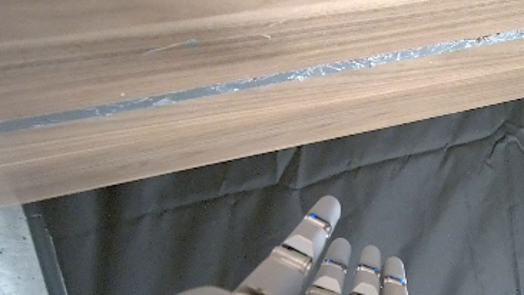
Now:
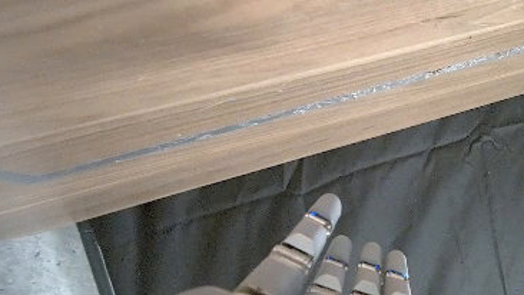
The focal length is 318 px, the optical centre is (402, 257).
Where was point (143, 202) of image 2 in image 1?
[105, 185]
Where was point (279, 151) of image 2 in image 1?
[273, 133]
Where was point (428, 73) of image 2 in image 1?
[470, 41]
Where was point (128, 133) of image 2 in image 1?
[34, 81]
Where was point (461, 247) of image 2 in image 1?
[477, 260]
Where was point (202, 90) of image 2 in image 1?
[139, 16]
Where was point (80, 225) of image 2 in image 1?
[28, 208]
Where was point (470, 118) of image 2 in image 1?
[495, 114]
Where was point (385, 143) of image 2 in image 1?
[398, 136]
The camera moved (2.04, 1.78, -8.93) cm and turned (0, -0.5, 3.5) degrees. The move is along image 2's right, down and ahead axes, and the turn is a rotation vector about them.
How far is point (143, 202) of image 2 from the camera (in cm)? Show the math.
Match in image 1: (105, 185)
Lens distortion: small
With the camera's turn undone = (105, 185) rotated by (0, 0.5, -3.5) degrees = (106, 204)
Shift in x = 106 - 143 = -37 px
Pixels from centre = 106 - 402 = -296 px
Depth = (focal length * move right - pixels from centre * move ahead) / shift = (318 * 2.04 - (-296) * (-8.93)) / (-37) = (648.72 - 2643.28) / (-37) = -1994.56 / (-37) = 53.9 cm
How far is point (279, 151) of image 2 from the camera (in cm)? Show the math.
Match in image 1: (273, 133)
Lens distortion: small, but non-square pixels can throw off triangulation
Estimated depth ≈ 50.2 cm
